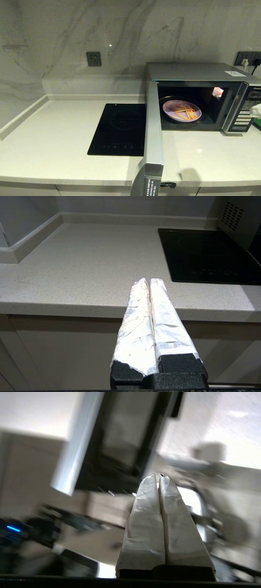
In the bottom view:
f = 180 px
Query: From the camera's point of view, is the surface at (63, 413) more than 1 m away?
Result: No
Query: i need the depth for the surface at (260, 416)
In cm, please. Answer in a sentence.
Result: The surface at (260, 416) has a depth from the camera of 38.5 cm.
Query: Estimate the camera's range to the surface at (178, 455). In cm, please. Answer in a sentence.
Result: Seen from the camera, the surface at (178, 455) lies at a depth of 46.2 cm.
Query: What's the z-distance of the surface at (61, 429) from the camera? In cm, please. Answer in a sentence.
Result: The estimated depth of the surface at (61, 429) from the camera is 65.5 cm.
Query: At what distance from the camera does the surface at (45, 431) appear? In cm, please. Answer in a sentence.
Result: From the viewpoint of this photo, the surface at (45, 431) is 69.1 cm away.
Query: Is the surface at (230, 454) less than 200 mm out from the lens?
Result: No
